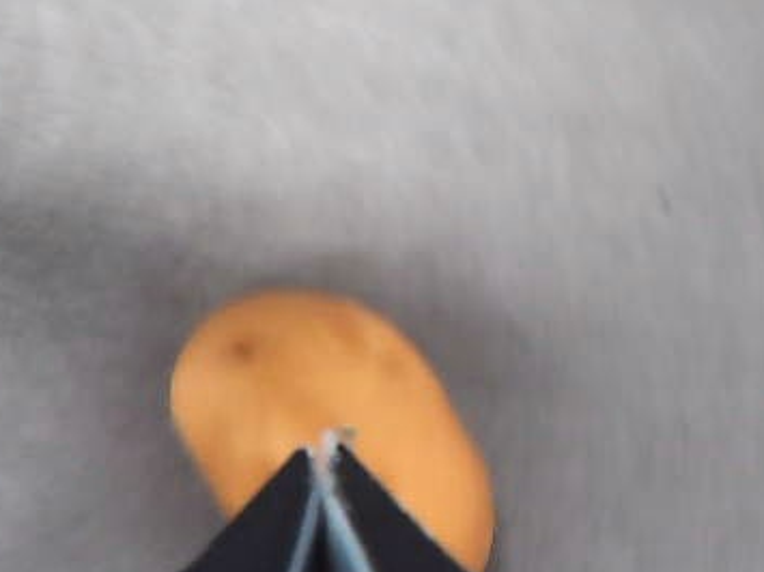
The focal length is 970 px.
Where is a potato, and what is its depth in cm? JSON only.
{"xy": [293, 383], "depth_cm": 21.6}
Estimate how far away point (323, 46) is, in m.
0.31
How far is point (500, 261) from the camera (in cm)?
29.4
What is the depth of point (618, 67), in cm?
32.5
